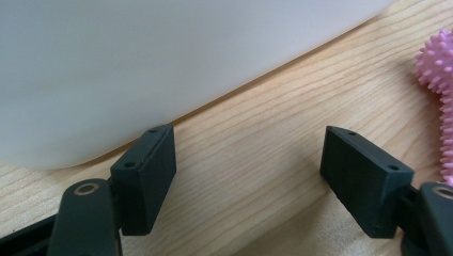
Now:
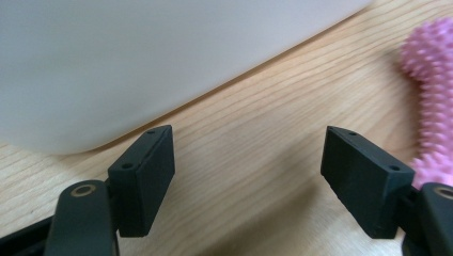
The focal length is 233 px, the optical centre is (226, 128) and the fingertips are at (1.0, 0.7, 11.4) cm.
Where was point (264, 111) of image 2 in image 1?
[266, 125]
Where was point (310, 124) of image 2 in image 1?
[316, 139]
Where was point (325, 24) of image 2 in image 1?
[333, 32]
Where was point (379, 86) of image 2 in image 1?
[393, 99]
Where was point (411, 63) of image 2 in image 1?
[428, 74]
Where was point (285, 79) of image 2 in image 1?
[290, 91]
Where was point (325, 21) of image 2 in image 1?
[332, 30]
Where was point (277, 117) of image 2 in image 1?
[280, 132]
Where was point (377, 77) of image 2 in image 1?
[390, 89]
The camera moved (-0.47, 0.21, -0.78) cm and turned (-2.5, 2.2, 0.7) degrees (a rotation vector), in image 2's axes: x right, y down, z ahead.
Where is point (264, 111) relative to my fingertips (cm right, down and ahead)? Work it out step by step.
In image 1: (266, 125)
Lens distortion: small
Corrected for the turn = (266, 125) rotated by (2.5, -2.2, -0.7) degrees = (257, 114)
Disparity in x = 257 - 264 = -7 px, too small to triangulate
Depth ≈ 12.6 cm
Right of the camera = (x - centre x) * depth / focal length = (264 - 226) * 12.6 / 233 = 2.1 cm
Down from the camera = (y - centre y) * depth / focal length = (111 - 128) * 12.6 / 233 = -0.9 cm
From the fingertips = (right, down, depth) - fingertips = (2.1, -0.9, 12.6) - (1.0, 0.7, 11.4) = (1.1, -1.6, 1.2) cm
Is that point where the fingertips would close? no
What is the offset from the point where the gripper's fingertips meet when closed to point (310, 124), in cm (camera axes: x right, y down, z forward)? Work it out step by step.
In image 1: (316, 139)
Lens distortion: small
Corrected for the turn = (316, 139) rotated by (2.5, -2.2, -0.7) degrees = (306, 128)
Disparity in x = 306 - 310 = -4 px, too small to triangulate
Depth ≈ 12.3 cm
Right of the camera = (x - centre x) * depth / focal length = (310 - 226) * 12.3 / 233 = 4.4 cm
Down from the camera = (y - centre y) * depth / focal length = (124 - 128) * 12.3 / 233 = -0.2 cm
From the fingertips = (right, down, depth) - fingertips = (4.4, -0.2, 12.3) - (1.0, 0.7, 11.4) = (3.4, -0.9, 0.9) cm
Is that point where the fingertips would close? maybe
